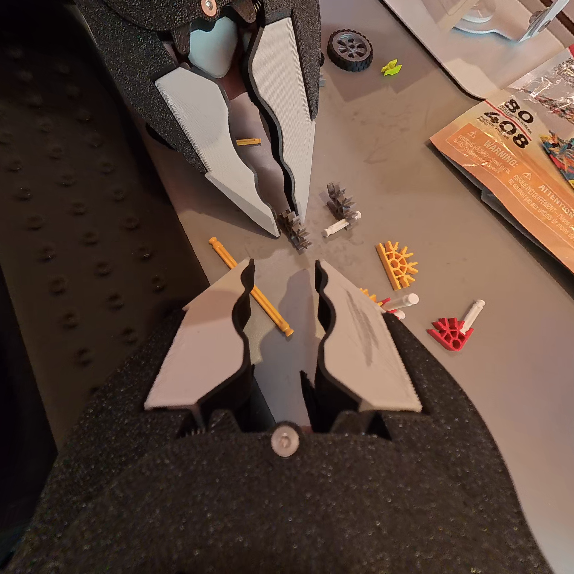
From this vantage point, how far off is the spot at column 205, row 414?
0.064m
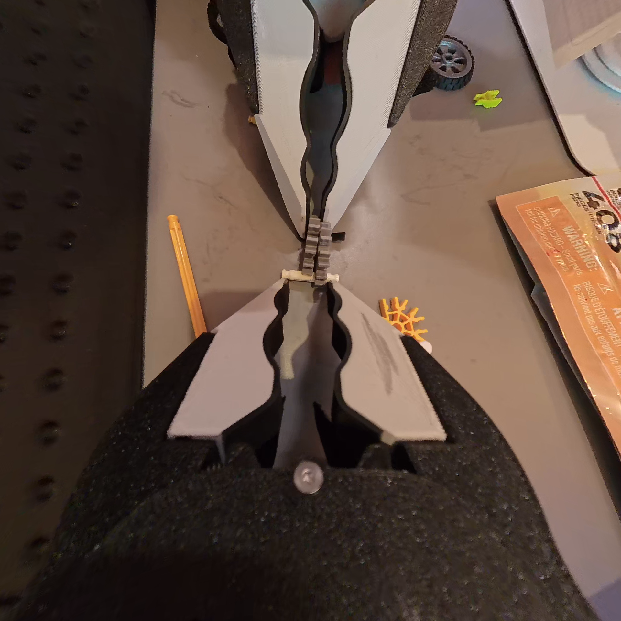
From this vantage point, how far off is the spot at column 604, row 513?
0.149m
